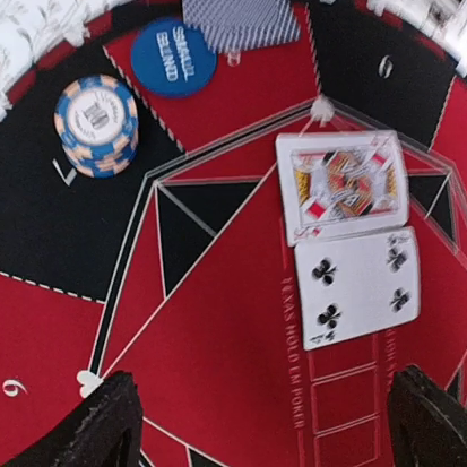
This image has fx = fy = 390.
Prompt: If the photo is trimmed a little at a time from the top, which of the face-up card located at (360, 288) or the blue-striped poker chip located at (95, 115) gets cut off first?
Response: the blue-striped poker chip

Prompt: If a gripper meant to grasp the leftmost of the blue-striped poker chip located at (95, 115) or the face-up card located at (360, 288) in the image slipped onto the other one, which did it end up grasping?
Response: the face-up card

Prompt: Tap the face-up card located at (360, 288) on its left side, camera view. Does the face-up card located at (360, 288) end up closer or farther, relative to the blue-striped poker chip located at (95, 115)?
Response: farther

